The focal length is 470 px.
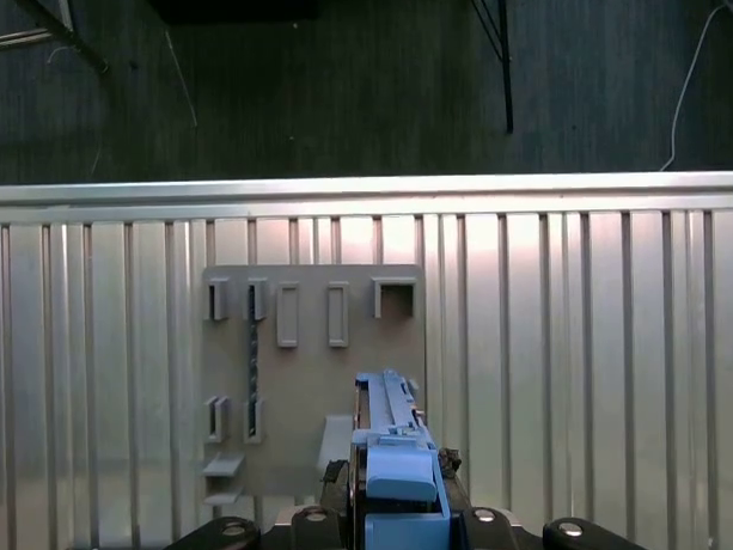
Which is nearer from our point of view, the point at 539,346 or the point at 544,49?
the point at 539,346

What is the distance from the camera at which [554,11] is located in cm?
129.5

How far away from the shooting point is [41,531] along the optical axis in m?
0.442

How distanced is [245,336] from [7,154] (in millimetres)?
1261

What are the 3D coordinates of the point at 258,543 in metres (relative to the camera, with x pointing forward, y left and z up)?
(0.102, 0.024, -0.059)

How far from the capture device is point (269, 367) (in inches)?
17.24

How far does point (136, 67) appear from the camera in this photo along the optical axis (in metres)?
1.275

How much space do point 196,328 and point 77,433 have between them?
15.4 centimetres

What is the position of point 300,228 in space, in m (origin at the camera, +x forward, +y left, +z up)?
(0.448, 0.062, 0.043)

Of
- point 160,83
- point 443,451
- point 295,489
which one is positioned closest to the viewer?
point 443,451

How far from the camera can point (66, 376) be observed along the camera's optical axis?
44.3cm

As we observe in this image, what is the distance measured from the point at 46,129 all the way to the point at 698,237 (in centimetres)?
149.2

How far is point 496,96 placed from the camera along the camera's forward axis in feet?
4.211

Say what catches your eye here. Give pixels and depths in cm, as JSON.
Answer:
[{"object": "fixture plate", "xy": [301, 384], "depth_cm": 43.8}]

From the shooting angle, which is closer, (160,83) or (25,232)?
(25,232)

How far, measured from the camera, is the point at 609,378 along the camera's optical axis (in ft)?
1.478

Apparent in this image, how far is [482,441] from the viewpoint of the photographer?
44.9cm

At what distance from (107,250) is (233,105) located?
0.943 m
